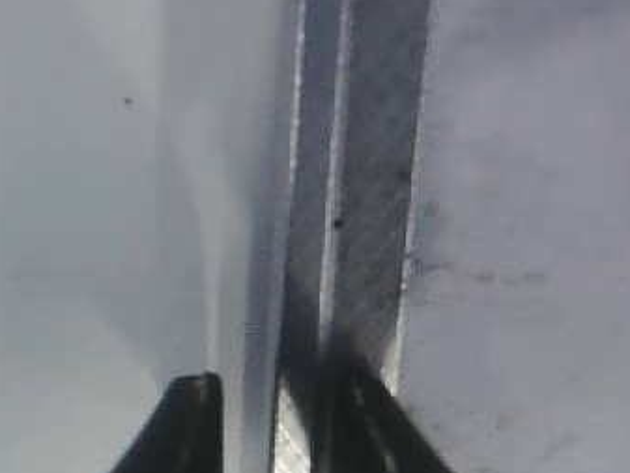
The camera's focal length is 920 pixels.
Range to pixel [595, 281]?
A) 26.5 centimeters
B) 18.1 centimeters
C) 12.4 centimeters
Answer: C
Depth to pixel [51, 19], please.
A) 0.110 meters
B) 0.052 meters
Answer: A
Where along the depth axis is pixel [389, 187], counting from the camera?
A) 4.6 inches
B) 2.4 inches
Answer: A
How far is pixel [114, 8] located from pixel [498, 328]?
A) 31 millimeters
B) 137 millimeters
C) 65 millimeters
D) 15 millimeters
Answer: C
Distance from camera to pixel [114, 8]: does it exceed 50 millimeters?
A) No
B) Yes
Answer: B
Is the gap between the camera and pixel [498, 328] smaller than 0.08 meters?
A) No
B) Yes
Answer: A
